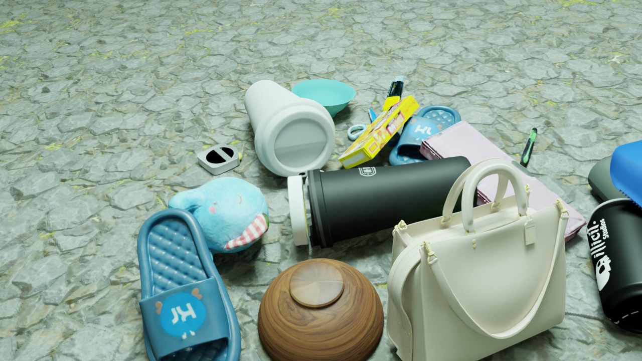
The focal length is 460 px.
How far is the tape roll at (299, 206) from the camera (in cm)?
62.1
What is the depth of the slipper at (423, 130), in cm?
77.4
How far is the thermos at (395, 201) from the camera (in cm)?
60.9
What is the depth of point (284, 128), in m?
0.727
